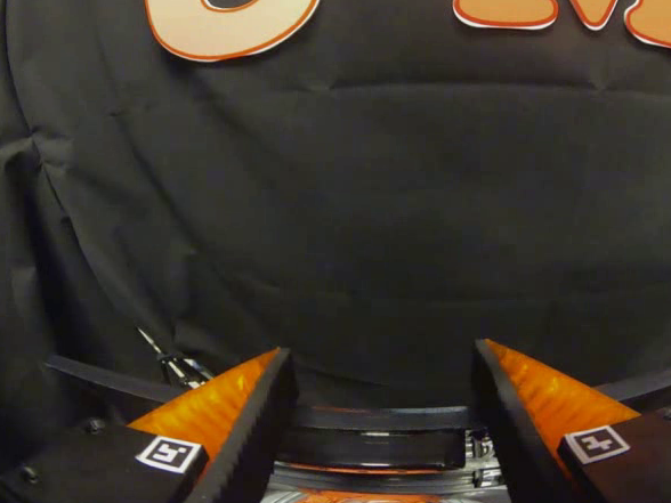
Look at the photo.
Would you say the black cloth wall at (371, 187) is behind the surface at (446, 348), depth-wise, from the camera's view? Nope.
depth from camera for the surface at (453, 224)
Give it in cm. Round it. 51 cm.
Along the viewing direction, how far away is the surface at (530, 314) in cm? Round it. 60 cm.
The surface at (534, 260) and the black cloth wall at (371, 187): distance in cm? Round it. 29 cm.
Compute the depth of the surface at (235, 221) in camera coordinates. Give it in cm. Round it. 61 cm.
How far apart are the surface at (453, 224) and the surface at (446, 348) in real space, point to point in cm? Round it. 35 cm.
What's the depth of the surface at (368, 365) in this frame in cm? Round it. 81 cm.
how far between the surface at (530, 314) and the surface at (368, 365)
Give it in cm. Round it. 39 cm.
